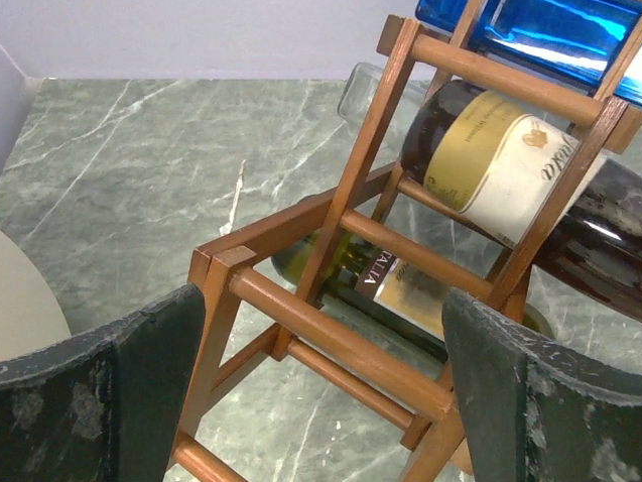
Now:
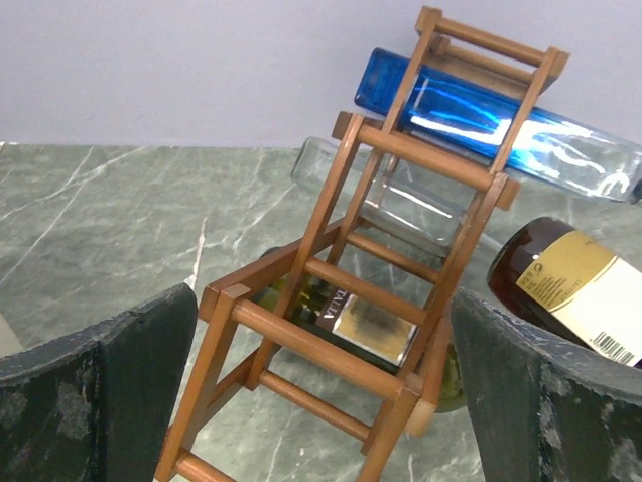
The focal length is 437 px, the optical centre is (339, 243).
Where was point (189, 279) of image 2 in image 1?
[225, 228]
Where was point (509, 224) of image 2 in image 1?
hidden
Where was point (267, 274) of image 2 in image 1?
[288, 231]
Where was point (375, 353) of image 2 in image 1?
[424, 328]
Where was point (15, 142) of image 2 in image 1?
[54, 77]
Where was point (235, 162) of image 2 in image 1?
[279, 97]
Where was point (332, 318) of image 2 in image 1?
[374, 283]
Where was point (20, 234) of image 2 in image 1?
[58, 175]
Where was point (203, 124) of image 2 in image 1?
[243, 52]
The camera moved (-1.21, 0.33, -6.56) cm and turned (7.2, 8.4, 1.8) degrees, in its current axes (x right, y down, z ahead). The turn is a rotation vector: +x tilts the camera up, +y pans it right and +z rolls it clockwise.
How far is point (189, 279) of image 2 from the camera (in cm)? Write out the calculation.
Same point in image 1: (225, 228)
Lens distortion: small
With the camera's turn undone = (225, 228) rotated by (-7.2, -8.4, -1.8) degrees = (153, 289)
Parallax in x = 153 - 189 = -36 px
Pixels from centre = 153 - 339 = -186 px
Depth = (focal length * move right - pixels from centre * move ahead) / parallax = (437 * (-1.21) - (-186) * (-6.56)) / (-36) = (-528.77 - 1220.16) / (-36) = -1748.93 / (-36) = 48.6 cm
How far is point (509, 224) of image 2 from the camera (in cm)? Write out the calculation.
Same point in image 1: hidden, so can't triangulate
Estimated depth ~ 55.2 cm
